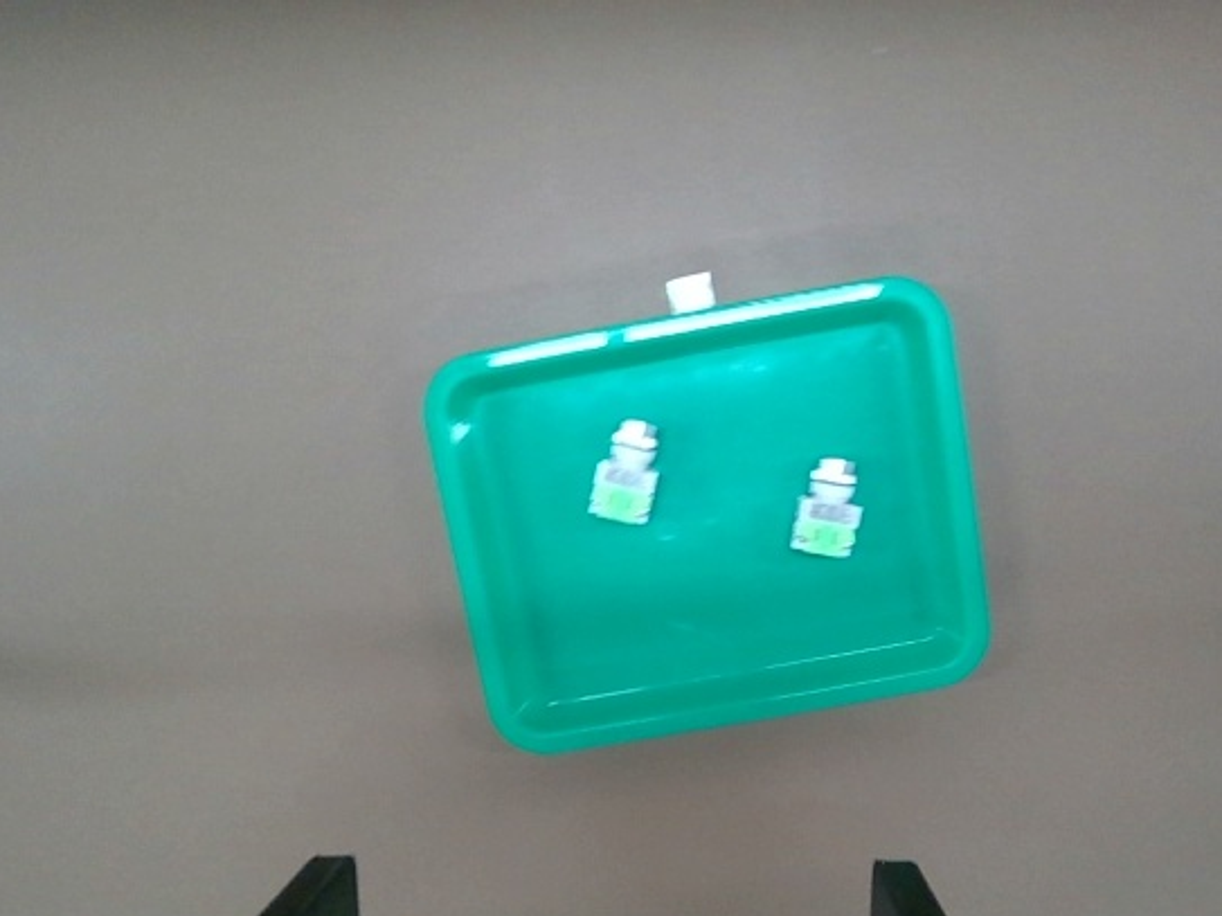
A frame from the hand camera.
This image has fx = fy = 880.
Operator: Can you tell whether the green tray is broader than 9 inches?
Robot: Yes
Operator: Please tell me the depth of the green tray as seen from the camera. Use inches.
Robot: 23.3 inches
